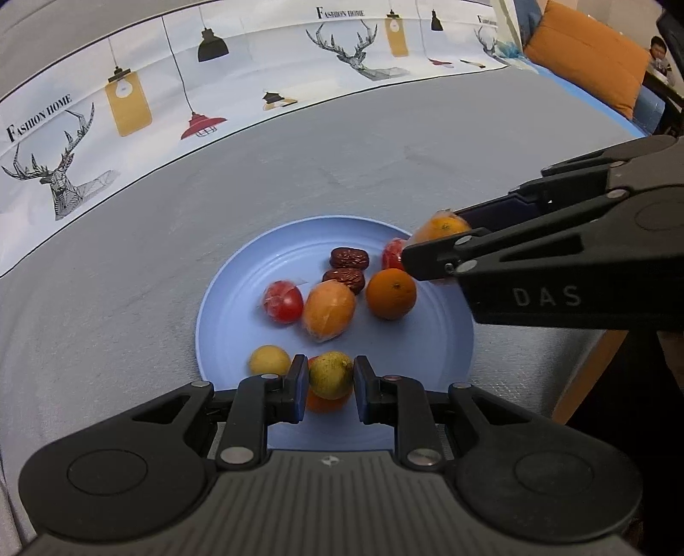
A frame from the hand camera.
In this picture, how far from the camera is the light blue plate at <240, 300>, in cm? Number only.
24.1
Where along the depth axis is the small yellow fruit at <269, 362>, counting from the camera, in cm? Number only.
19.8
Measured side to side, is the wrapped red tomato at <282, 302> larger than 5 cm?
No
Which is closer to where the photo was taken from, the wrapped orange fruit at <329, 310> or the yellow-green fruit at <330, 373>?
yellow-green fruit
